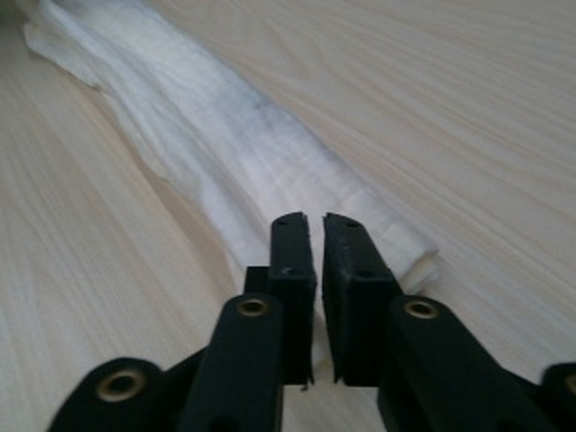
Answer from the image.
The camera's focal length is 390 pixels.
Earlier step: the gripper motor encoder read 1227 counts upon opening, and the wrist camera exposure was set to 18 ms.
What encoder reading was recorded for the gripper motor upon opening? The gripper motor encoder read 1227 counts upon opening.
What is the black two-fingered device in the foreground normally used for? Grasping and holding objects
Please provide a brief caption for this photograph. Robot gripper above a white cloth
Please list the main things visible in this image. Black gripper, white cloth, wood-grain surface
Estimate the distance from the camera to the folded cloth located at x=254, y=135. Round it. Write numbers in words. Eight inches
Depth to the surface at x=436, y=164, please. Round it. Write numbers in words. Seven inches
